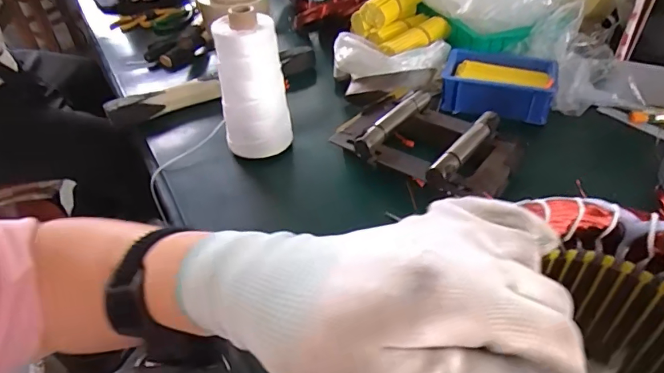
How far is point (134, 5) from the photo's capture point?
103.0 centimetres

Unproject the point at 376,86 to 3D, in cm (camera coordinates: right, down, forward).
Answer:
(6.3, -14.3, 65.0)

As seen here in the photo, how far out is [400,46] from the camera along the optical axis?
2.259 feet

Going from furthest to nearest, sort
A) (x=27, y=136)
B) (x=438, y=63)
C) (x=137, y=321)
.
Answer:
(x=27, y=136) > (x=438, y=63) > (x=137, y=321)

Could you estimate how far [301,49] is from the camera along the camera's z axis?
29.82 inches

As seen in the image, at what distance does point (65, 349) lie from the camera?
0.302m

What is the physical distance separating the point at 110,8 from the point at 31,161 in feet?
1.293

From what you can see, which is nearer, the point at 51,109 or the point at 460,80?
the point at 460,80

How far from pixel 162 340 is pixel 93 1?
3.594ft

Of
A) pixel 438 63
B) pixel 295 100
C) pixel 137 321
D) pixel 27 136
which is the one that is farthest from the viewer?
pixel 27 136

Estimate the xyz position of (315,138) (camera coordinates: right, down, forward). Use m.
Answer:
(-0.024, -0.068, 0.643)

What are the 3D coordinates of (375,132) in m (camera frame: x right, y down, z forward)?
(0.051, -0.063, 0.526)

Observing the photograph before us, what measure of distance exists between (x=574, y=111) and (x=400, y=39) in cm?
27.0

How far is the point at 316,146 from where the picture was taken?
0.648 metres

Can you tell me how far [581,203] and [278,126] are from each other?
14.90 inches

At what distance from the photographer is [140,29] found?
3.120 feet

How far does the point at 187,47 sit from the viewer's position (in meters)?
0.790

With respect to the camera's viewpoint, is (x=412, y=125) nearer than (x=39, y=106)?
Yes

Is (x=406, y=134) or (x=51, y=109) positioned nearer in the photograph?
(x=406, y=134)

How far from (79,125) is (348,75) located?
66.8 cm

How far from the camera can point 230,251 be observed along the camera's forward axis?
8.31 inches

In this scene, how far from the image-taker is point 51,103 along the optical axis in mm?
1036

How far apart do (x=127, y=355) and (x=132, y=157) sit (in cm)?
42.7
